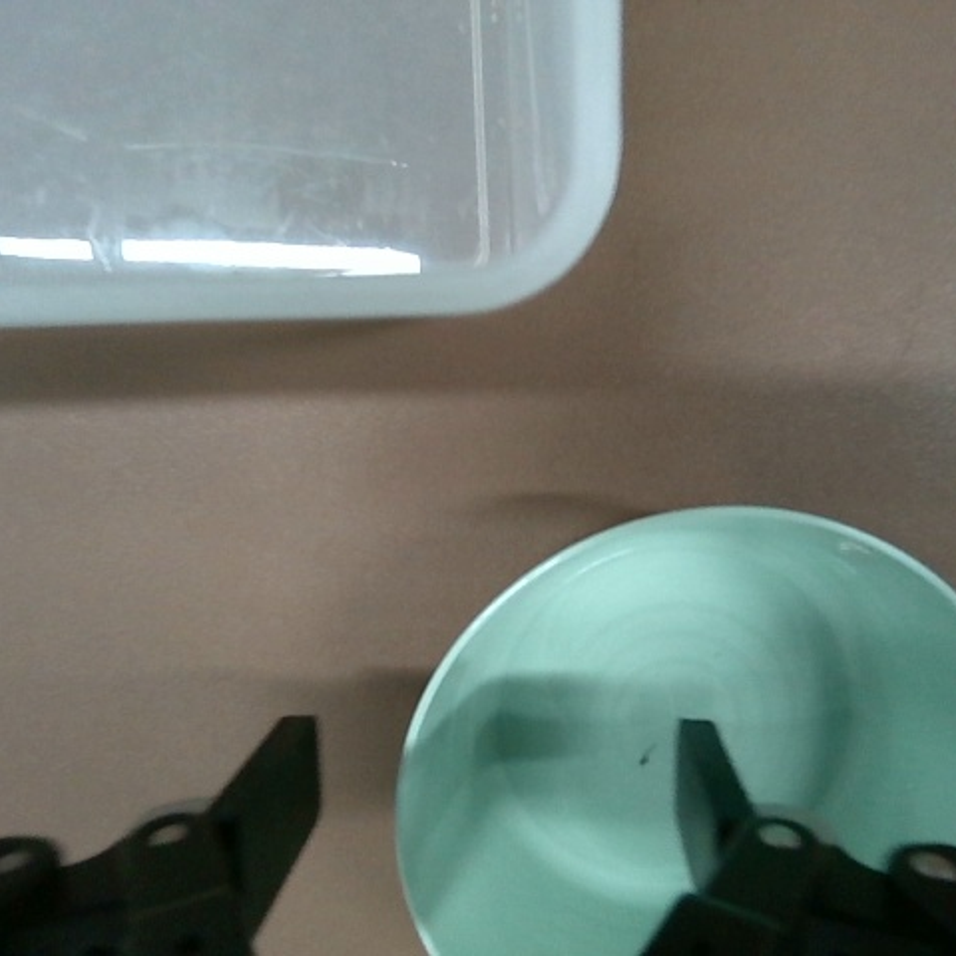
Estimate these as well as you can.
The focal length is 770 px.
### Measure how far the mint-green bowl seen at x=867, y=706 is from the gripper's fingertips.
~3.4 in

